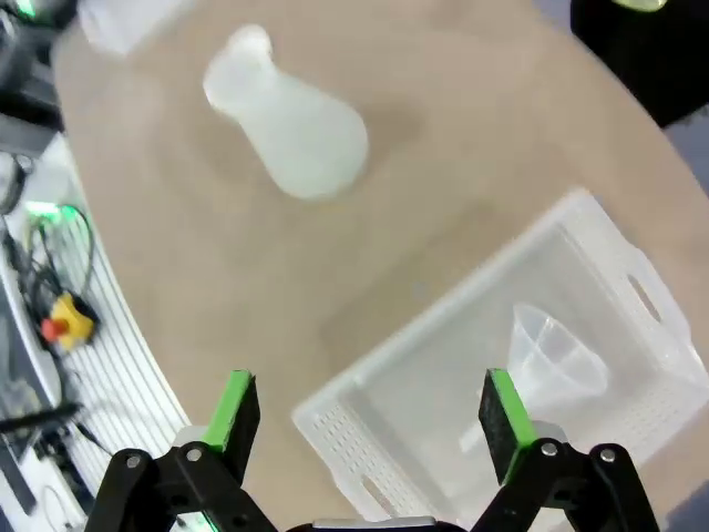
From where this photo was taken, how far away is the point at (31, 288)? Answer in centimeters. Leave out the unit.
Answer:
66.7
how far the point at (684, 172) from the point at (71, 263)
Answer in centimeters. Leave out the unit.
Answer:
97.5
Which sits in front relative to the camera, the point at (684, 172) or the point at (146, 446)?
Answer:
point at (684, 172)
